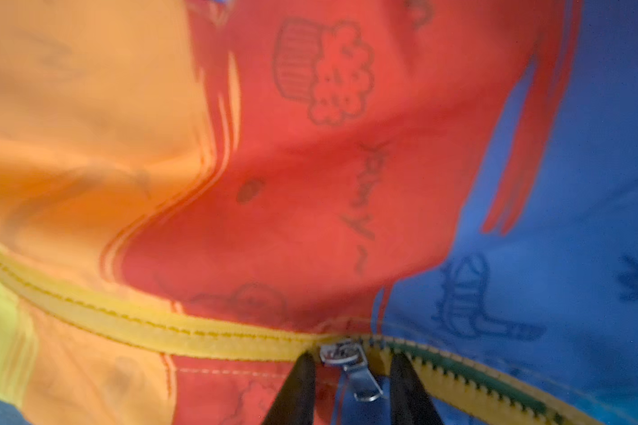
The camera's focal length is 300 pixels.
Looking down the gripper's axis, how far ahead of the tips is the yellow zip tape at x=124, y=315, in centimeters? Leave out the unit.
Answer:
0.9
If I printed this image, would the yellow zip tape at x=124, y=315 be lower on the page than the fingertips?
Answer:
no
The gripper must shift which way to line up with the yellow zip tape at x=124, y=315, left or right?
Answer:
left
